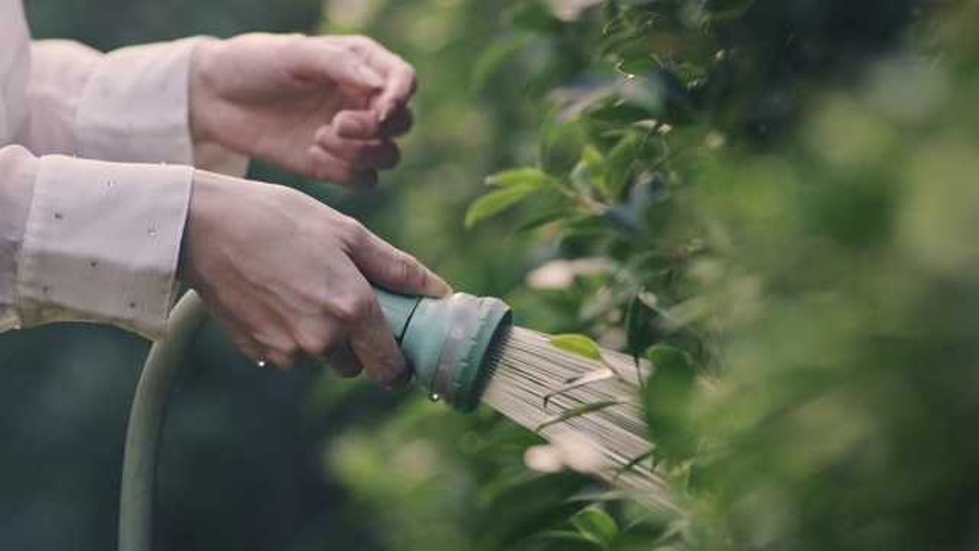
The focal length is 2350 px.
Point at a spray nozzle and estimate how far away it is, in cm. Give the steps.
Position in the image: (448, 342)
Edges: (375, 288), (488, 377)
Span in the image = √((488 − 375)² + (377 − 288)²) = 144 px
Real span ≈ 7.7 cm
Distance from the camera = focal length × real span ÷ span in the image = 2350 × 7.7 ÷ 144 = 125.7 cm
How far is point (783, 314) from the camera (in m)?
0.834
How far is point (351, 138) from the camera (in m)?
1.633
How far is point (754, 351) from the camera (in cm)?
83.9
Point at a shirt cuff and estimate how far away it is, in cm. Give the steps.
Position in the image: (103, 244)
Edges: (49, 322), (158, 164)
Span in the image = √((158 − 49)² + (322 − 164)²) = 192 px
Real span ≈ 10.3 cm
Distance from the camera = focal length × real span ÷ span in the image = 2350 × 10.3 ÷ 192 = 126.1 cm
